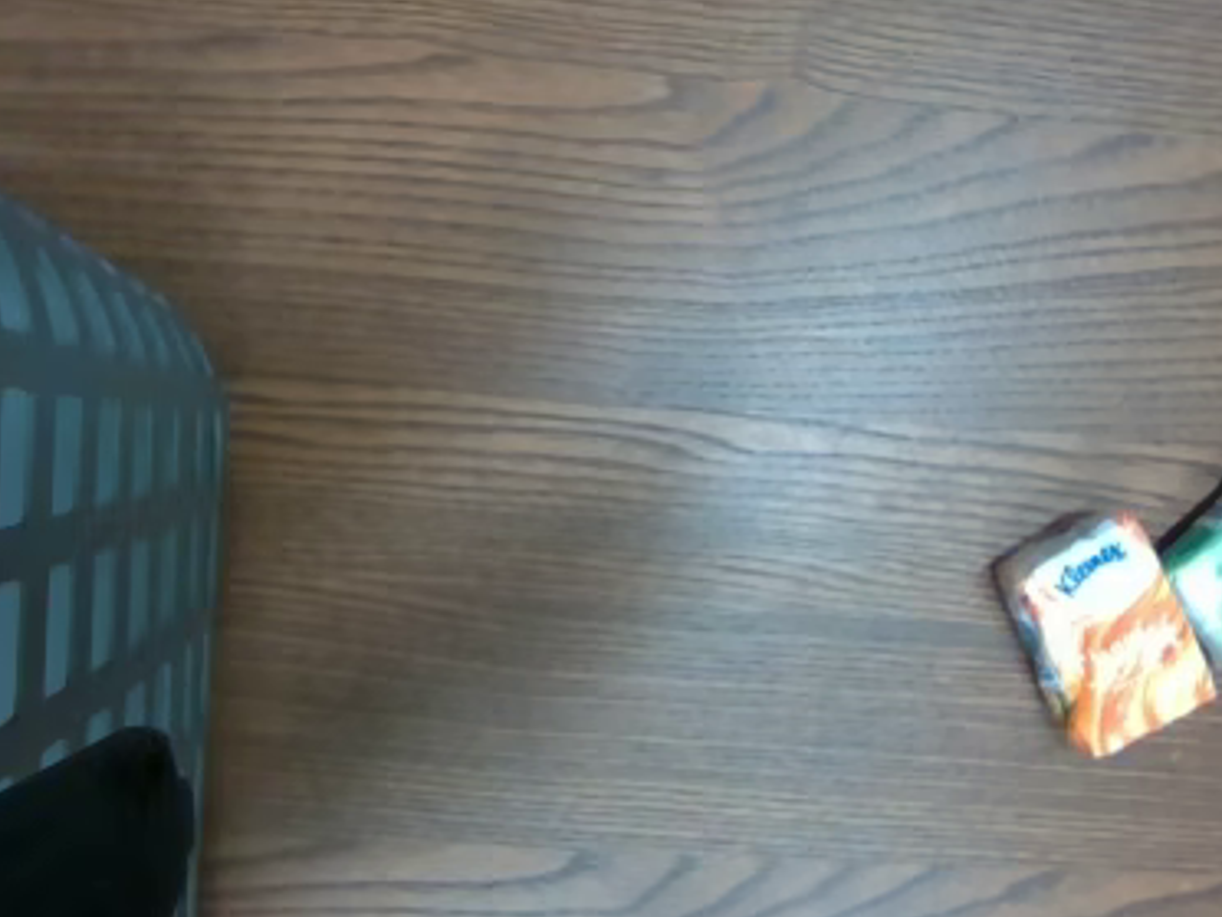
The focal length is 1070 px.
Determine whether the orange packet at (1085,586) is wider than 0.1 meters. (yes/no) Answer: No
